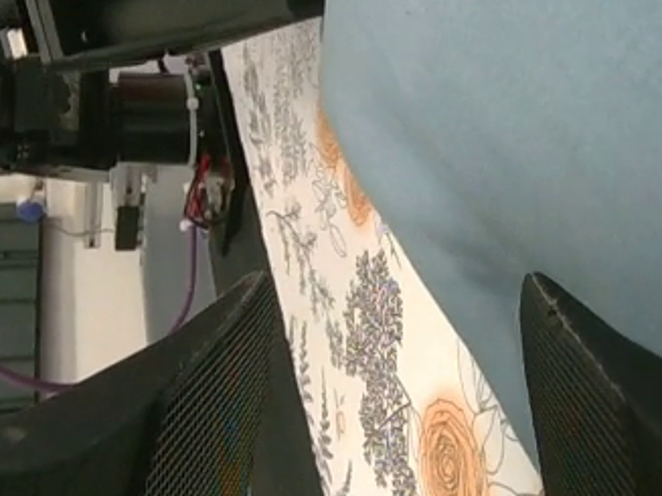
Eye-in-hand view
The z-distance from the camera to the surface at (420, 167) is 170 mm.
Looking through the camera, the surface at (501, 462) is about 193 mm away.
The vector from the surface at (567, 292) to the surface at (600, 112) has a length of 33 mm.
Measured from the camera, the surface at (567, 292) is 130 mm away.
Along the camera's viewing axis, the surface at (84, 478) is 66 mm out.
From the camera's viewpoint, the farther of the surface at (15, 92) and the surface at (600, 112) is the surface at (15, 92).
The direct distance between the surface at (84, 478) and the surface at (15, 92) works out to 453 mm.
